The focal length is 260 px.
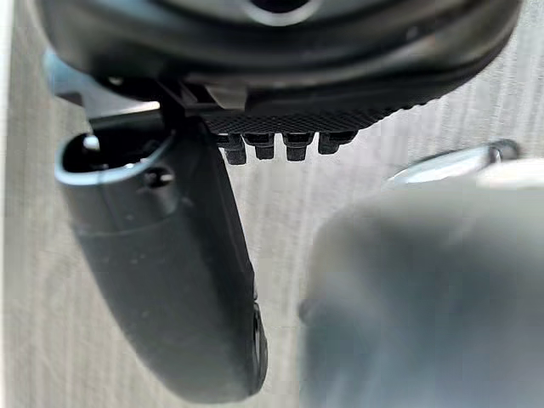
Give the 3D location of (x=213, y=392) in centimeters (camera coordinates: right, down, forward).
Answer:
(-1.9, 5.4, 7.5)

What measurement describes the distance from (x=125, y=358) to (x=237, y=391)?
91.1 centimetres

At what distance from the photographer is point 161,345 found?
6.1cm

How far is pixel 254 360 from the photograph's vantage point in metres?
0.076

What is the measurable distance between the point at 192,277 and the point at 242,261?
1.4 cm

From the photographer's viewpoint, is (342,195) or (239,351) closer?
(239,351)

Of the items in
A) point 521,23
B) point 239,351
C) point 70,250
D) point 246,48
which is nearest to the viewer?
point 246,48

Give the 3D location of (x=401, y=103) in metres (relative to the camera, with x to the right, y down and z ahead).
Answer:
(0.032, -0.027, 0.066)

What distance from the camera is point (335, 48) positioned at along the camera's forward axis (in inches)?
1.90

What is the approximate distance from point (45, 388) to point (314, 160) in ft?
3.662

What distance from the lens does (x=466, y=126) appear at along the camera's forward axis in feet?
1.898

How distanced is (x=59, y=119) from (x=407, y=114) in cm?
93.6

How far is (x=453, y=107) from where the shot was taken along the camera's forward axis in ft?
1.901

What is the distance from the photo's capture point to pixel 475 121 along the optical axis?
1.886 ft

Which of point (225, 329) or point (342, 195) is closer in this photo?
point (225, 329)

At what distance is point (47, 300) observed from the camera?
787 mm

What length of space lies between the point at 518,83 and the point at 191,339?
0.798 metres

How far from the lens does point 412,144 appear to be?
598mm

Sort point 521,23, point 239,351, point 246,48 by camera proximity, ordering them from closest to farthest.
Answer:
point 246,48
point 239,351
point 521,23

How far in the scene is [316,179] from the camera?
637 mm

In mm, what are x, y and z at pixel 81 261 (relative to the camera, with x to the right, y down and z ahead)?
(-586, 161, 762)

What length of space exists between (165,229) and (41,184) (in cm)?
97.8

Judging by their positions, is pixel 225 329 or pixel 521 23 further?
pixel 521 23
